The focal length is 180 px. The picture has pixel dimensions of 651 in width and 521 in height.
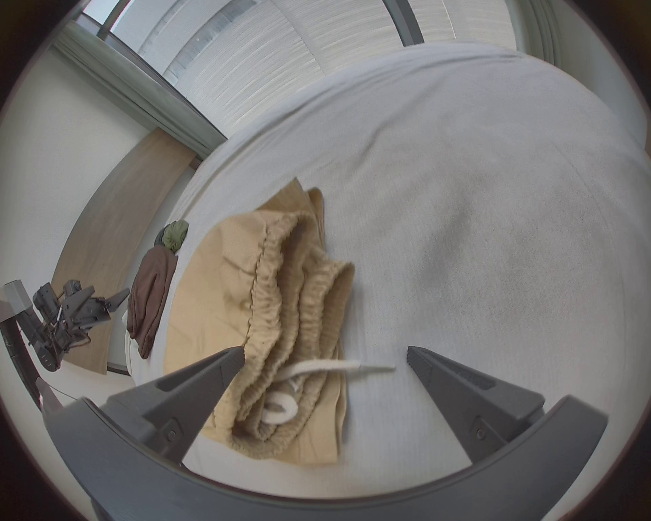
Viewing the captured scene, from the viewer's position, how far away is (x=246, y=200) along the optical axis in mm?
283

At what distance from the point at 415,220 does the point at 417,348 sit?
0.09m

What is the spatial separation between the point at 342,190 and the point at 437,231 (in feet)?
0.34

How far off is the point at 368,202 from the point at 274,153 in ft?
0.92

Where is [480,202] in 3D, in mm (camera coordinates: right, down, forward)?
(111, -42, 96)

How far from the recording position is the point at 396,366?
89 millimetres

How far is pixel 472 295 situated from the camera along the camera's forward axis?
0.08m

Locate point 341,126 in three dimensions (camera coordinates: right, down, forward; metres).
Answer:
(0.027, -0.215, 0.240)

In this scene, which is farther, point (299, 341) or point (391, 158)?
point (391, 158)

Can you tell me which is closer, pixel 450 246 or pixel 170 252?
pixel 450 246

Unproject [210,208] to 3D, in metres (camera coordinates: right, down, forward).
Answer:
(-0.292, -0.135, 0.391)

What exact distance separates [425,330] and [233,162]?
62.4 centimetres

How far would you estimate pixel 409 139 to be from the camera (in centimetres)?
15.6

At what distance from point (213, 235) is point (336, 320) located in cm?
16.3

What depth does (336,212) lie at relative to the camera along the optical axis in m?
0.16

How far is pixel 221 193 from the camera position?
391mm

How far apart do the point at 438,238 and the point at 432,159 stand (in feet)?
0.28

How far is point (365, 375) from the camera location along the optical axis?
0.10 meters

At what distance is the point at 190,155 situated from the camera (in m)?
0.98

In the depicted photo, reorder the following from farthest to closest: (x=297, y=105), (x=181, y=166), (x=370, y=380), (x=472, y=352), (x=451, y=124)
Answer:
(x=181, y=166) > (x=297, y=105) > (x=451, y=124) > (x=370, y=380) > (x=472, y=352)

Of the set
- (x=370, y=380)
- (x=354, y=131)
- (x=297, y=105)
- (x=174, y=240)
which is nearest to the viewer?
(x=370, y=380)

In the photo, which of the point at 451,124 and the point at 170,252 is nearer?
the point at 451,124

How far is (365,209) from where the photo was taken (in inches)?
5.81
